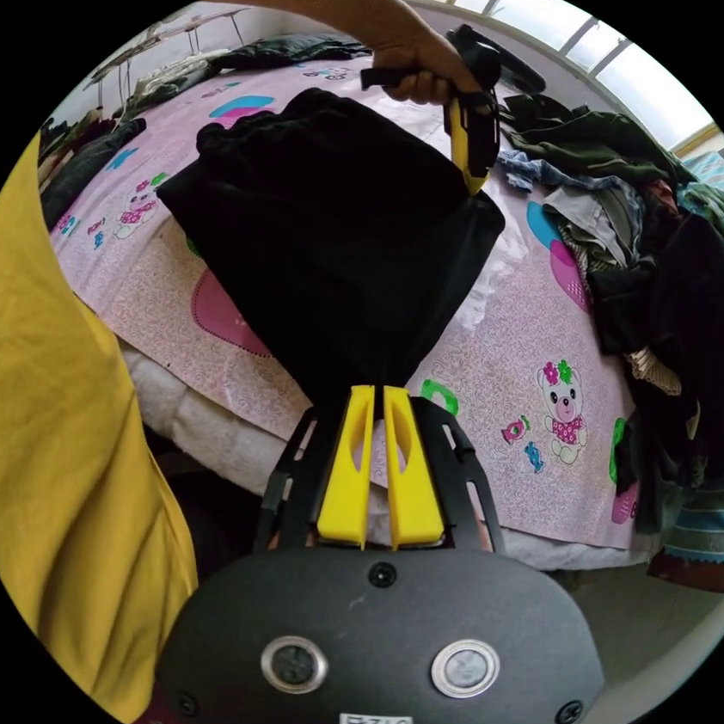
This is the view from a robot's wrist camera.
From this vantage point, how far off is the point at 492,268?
27.9 centimetres.
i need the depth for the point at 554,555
20.6 centimetres.
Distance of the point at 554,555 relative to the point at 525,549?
8.3 centimetres.
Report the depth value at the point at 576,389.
26.4 centimetres.
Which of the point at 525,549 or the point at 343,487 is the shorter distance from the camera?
The point at 343,487.
